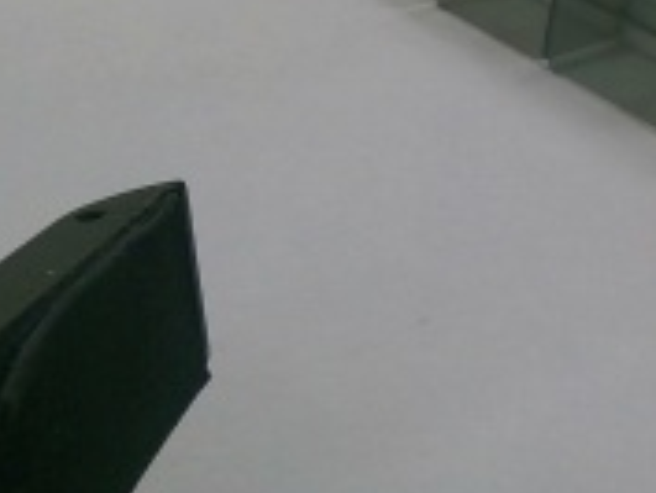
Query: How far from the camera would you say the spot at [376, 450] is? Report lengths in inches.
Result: 6.4 in
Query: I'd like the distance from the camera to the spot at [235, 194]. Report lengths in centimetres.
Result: 22.4 cm
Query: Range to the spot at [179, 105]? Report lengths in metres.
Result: 0.259 m
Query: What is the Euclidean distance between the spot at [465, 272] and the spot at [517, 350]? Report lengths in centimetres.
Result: 2.8 cm
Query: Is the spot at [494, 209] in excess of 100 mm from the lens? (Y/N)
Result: Y
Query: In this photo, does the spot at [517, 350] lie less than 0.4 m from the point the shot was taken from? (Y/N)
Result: Y
